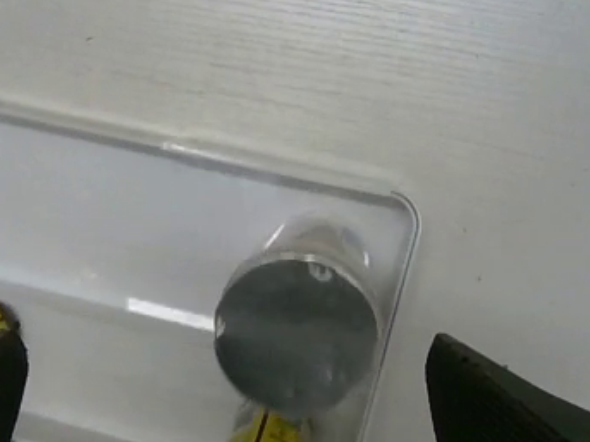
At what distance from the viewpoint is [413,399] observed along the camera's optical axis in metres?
0.386

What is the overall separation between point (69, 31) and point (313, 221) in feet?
0.563

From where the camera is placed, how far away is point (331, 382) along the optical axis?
227 mm

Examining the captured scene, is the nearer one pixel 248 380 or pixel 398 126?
pixel 248 380

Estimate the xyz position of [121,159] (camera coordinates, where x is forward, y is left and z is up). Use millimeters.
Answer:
(377, 98, 35)

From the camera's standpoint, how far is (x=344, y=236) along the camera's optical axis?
0.373 meters

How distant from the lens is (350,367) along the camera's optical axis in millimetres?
226

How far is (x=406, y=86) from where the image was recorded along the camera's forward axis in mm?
365

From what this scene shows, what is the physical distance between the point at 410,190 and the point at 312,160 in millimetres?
55

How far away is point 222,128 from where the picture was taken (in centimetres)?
37.5

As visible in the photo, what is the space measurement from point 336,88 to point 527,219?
0.406 feet

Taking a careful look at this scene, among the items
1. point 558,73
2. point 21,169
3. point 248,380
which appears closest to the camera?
point 248,380

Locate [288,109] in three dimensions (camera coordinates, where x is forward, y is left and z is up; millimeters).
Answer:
(371, 4, 60)

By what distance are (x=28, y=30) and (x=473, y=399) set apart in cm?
34.5

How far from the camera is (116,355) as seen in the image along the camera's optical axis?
0.391m

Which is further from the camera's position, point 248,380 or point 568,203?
point 568,203

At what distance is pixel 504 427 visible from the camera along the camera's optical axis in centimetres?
10.3

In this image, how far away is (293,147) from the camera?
37.4cm

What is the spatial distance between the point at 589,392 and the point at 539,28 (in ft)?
0.652

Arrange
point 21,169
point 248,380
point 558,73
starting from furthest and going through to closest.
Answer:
point 21,169 → point 558,73 → point 248,380

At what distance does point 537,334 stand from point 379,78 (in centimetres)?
16.5

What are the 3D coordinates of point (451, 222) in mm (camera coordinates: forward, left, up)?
(373, -84, -1)
